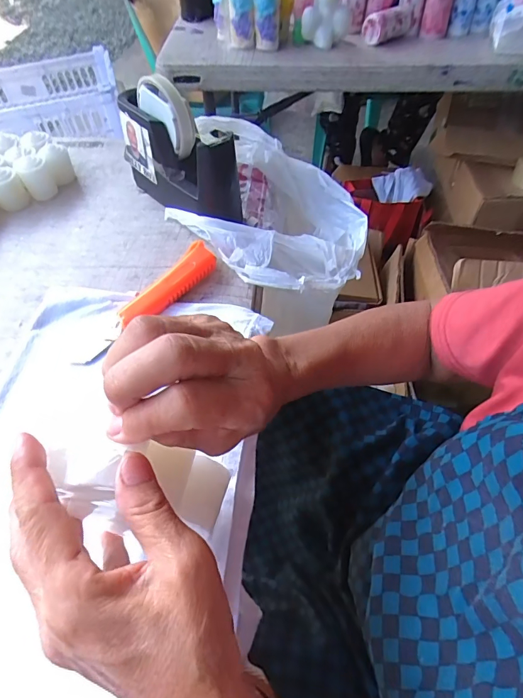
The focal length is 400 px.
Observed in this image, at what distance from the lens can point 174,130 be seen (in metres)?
0.445

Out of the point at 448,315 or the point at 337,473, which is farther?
the point at 337,473

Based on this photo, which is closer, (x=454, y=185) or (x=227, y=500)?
(x=227, y=500)

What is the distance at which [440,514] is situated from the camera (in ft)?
0.875

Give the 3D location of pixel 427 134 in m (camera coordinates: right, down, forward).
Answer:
(0.750, -0.965, 1.814)

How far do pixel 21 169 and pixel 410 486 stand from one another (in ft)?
1.864

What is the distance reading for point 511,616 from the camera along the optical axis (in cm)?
18.2

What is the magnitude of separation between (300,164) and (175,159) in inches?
6.99

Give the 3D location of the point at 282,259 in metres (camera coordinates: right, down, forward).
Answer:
(0.025, -0.105, 0.469)

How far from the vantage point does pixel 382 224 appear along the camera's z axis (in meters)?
1.140

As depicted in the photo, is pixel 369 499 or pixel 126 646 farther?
pixel 369 499

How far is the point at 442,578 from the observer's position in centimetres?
24.4

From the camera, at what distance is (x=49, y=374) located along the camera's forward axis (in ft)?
1.165

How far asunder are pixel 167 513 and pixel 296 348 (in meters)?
0.147

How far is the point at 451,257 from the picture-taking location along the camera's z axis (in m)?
1.032

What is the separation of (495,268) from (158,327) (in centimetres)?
77.5

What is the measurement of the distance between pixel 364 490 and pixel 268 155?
17.36 inches

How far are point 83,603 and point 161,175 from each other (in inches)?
17.52

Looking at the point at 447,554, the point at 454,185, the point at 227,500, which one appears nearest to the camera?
the point at 447,554

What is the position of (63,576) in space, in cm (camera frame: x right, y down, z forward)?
(-7.8, 9.0, 15.9)

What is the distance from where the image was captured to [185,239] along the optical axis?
0.473m

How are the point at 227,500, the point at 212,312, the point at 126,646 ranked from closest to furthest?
the point at 126,646
the point at 227,500
the point at 212,312

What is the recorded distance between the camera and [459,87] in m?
0.789
